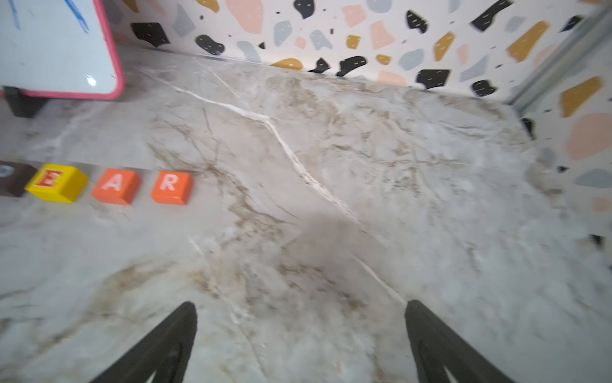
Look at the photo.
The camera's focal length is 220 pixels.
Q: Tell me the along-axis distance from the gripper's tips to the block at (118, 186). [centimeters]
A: 12.6 cm
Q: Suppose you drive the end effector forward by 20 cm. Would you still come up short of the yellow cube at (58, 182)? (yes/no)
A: no
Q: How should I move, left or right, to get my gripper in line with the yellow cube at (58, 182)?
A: left
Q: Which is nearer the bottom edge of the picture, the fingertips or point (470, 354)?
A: point (470, 354)
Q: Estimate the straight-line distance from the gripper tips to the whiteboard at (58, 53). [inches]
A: 14.0 in
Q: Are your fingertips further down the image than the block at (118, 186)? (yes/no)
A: yes
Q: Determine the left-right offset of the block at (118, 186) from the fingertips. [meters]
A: 0.181 m to the left
